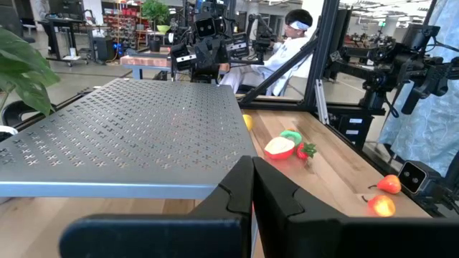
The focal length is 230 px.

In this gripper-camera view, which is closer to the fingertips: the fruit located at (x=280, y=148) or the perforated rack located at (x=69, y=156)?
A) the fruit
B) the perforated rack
B
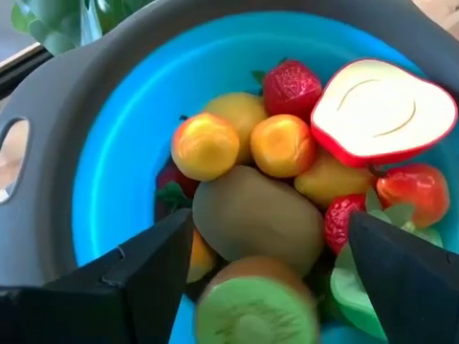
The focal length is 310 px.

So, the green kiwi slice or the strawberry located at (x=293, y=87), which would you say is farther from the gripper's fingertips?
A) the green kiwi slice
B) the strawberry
B
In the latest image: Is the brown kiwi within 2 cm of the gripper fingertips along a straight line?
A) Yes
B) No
B
